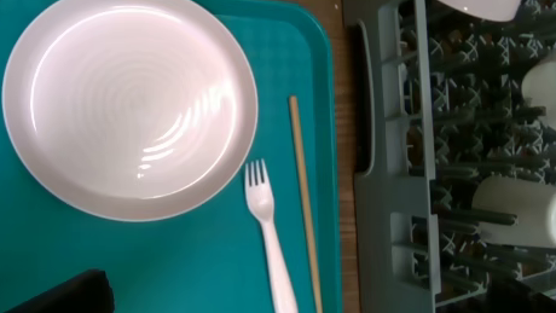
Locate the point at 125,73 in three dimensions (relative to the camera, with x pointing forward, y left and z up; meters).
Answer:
(0.323, 0.123, 0.068)

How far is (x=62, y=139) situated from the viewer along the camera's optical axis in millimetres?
308

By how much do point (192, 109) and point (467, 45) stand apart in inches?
12.57

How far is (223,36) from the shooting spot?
1.115 ft

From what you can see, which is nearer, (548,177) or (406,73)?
(406,73)

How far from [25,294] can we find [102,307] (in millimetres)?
264

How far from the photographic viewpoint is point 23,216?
11.90 inches

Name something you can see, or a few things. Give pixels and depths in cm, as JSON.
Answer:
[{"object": "glossy white plate", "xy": [129, 97], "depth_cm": 32.5}, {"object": "bare wooden chopstick", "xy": [307, 224], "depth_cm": 38.1}, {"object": "white plastic fork", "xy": [272, 250], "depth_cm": 36.1}, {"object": "smooth teal plastic tray", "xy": [154, 295], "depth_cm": 33.5}]

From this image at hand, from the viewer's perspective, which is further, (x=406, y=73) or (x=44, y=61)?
(x=406, y=73)

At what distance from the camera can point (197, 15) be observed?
330 millimetres

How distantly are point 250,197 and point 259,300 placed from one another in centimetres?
9.7

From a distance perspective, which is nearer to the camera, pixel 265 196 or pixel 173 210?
pixel 173 210

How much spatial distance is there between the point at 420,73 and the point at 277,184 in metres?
0.161

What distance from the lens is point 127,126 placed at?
32.5 cm

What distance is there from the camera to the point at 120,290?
1.069 feet

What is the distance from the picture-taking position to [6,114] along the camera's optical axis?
0.282m

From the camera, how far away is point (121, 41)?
0.321 metres

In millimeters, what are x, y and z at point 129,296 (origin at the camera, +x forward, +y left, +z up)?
(328, 121, -115)
